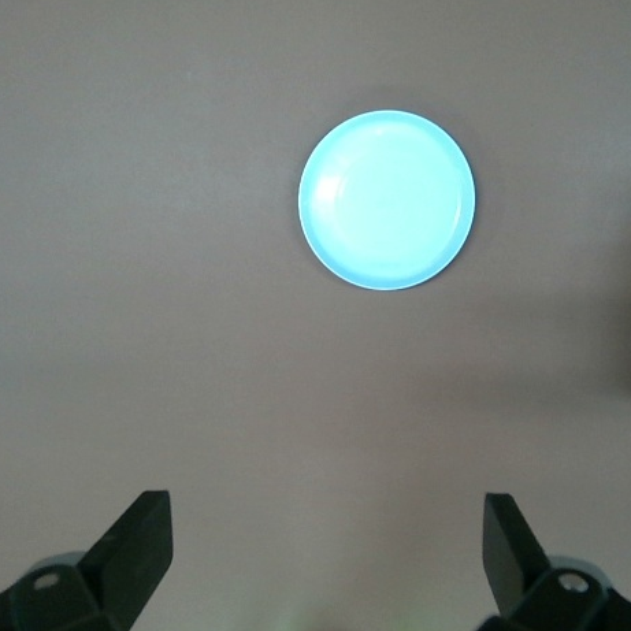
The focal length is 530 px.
Input: the light blue plate at column 388, row 185 broader than 80 mm
Output: yes
